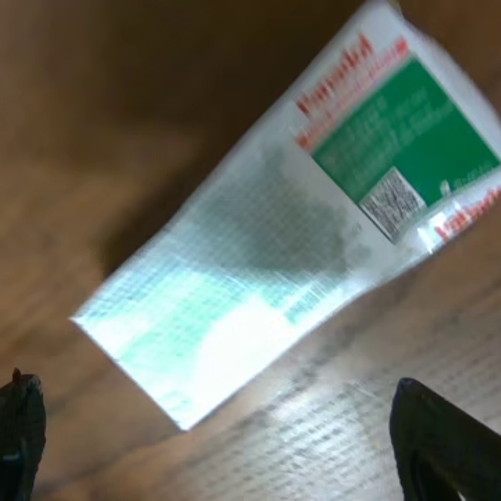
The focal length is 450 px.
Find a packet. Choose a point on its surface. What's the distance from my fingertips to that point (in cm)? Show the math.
Where the fingertips would meet: pixel (216, 414), depth ≈ 9.5 cm
Packet: pixel (375, 162), depth ≈ 11.2 cm
Forward = object depth - fingertip depth = 11.2 - 9.5 = 1.7 cm
Right of the fingertips ≈ 3.9 cm
Down from the fingertips ≈ -5.6 cm
Straight-line distance = √(forward² + right² + down²) = √(1.7² + 3.9² + (-5.6)²) = 7.0 cm
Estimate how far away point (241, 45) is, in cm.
13.8
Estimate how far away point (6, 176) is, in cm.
16.1
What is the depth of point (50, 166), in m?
0.157
